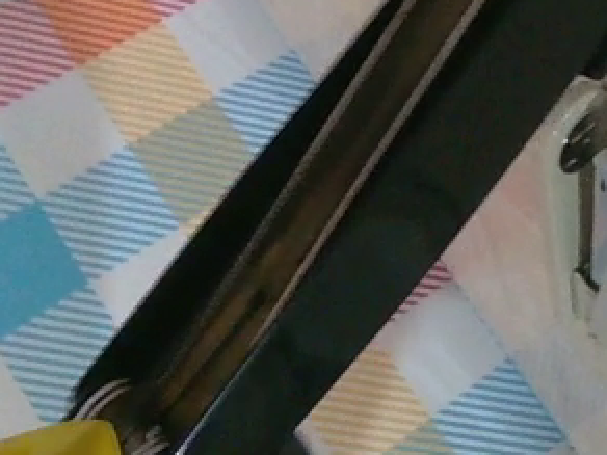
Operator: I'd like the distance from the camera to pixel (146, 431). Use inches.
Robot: 4.5
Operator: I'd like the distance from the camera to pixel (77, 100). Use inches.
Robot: 30.0
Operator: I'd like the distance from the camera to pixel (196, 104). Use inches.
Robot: 30.1
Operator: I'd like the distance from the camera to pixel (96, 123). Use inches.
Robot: 29.9
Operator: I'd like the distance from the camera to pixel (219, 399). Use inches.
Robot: 4.3
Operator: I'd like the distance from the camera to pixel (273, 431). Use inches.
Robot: 4.5
